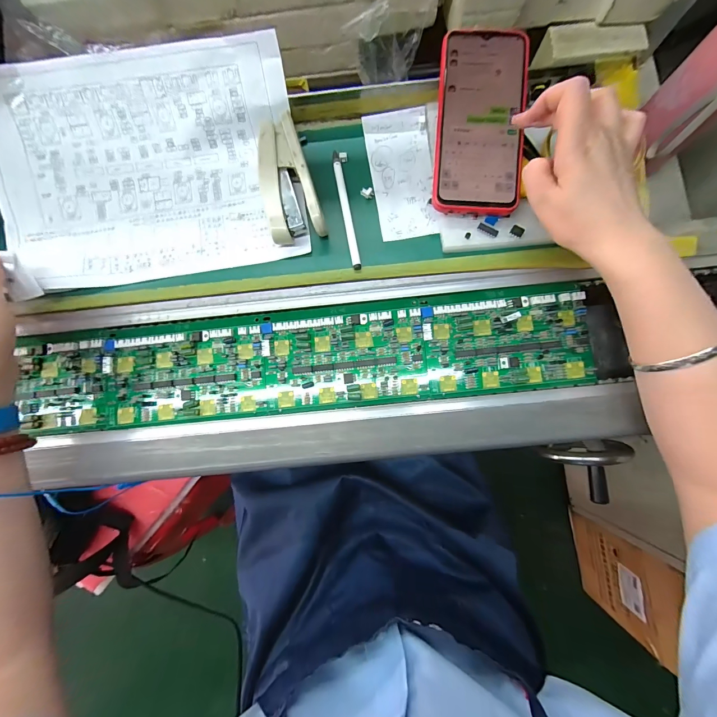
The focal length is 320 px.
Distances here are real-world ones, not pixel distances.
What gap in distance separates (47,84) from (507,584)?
0.708 metres

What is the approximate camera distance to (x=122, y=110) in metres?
0.306

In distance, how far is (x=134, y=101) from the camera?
303 mm

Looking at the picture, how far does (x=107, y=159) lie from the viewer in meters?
0.319

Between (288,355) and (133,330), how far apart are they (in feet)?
0.526

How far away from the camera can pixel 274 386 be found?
309mm

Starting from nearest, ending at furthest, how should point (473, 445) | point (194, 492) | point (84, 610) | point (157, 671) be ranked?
point (473, 445)
point (194, 492)
point (84, 610)
point (157, 671)

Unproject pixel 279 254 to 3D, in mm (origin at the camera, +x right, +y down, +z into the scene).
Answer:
(-77, -102, 312)

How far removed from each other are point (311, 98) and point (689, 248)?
39.0 cm

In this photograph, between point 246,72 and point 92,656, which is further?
point 92,656

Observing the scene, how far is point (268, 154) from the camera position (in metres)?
0.300

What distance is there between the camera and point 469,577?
0.389 metres

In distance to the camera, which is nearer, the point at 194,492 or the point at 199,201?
the point at 199,201

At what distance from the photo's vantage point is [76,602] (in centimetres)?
82.8

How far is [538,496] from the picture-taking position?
1.016 meters

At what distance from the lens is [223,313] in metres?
0.314

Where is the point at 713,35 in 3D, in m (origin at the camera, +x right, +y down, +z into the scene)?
(0.332, -0.302, 0.299)

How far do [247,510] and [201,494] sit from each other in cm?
25.6

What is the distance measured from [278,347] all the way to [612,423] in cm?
31.1

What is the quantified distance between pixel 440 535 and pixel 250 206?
0.441 m

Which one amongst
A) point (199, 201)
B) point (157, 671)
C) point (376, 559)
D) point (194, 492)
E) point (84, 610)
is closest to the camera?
point (199, 201)

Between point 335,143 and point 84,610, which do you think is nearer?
point 335,143

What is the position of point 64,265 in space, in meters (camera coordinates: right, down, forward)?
(-0.285, -0.091, 0.310)
